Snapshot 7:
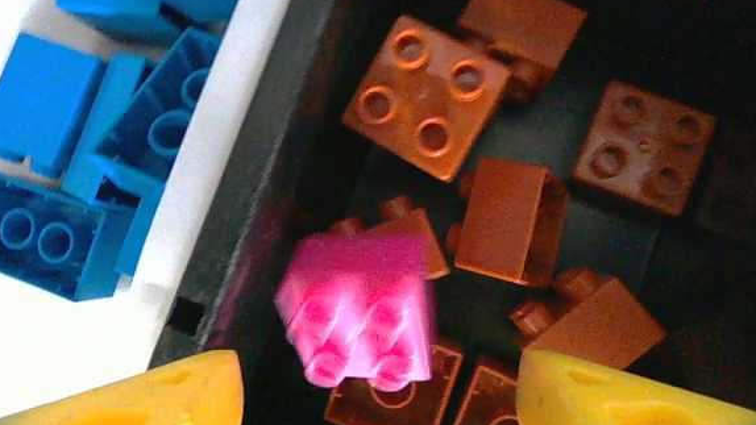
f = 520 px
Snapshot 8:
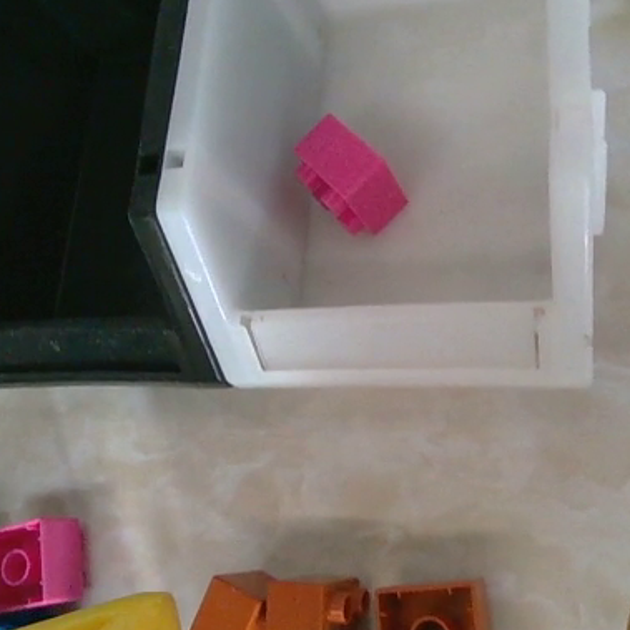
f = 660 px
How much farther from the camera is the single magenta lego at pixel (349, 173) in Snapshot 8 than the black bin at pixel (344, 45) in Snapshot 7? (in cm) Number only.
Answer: 10.5
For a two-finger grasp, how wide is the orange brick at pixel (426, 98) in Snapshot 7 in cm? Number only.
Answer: 3.2
